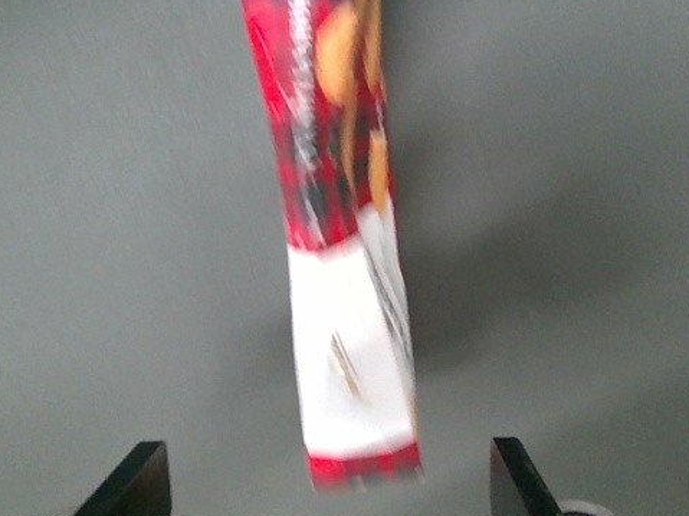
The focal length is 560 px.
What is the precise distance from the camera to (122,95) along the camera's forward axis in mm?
262

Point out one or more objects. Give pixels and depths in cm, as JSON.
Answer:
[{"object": "red cookie box", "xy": [334, 189], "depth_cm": 16.7}]

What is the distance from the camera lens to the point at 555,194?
0.889 feet

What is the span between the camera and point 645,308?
286mm

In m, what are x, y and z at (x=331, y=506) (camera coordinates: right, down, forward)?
(-0.007, 0.146, 0.324)

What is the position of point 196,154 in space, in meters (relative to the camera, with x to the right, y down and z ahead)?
(-0.070, -0.049, 0.269)

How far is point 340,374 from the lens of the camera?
181mm

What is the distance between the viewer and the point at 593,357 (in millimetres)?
294

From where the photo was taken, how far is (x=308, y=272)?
171 millimetres

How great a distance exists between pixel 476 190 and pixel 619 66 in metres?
0.09

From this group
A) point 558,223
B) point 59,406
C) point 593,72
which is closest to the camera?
point 593,72

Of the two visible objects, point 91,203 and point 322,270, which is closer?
point 322,270

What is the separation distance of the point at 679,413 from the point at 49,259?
34.7cm

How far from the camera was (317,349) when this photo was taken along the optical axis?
18.1 cm

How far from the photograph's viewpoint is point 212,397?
1.000 feet

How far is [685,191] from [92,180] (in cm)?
29.0

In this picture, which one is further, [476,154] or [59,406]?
[59,406]

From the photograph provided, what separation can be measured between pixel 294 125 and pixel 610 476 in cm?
28.3
